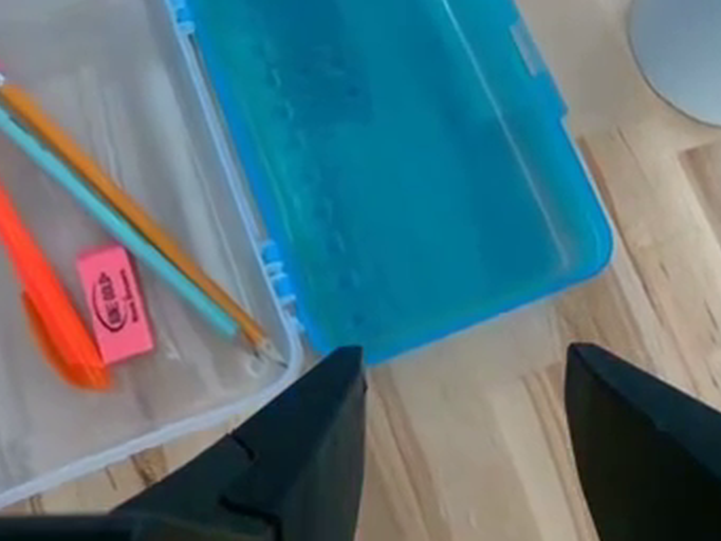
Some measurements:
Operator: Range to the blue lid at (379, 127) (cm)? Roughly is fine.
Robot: 32 cm
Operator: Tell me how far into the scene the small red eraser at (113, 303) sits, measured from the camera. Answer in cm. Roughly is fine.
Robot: 27 cm
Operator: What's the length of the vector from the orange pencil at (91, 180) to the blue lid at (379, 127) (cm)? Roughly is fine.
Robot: 13 cm
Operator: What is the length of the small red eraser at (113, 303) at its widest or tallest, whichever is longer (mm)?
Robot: 48 mm
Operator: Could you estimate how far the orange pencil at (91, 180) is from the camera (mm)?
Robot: 288 mm
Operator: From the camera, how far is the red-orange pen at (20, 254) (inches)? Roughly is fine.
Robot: 11 in
